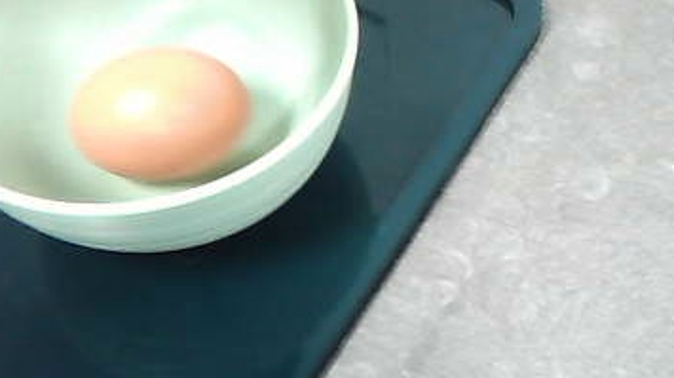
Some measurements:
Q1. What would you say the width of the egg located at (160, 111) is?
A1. Around 2.2 inches.

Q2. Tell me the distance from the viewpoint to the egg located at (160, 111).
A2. Around 10.4 inches.

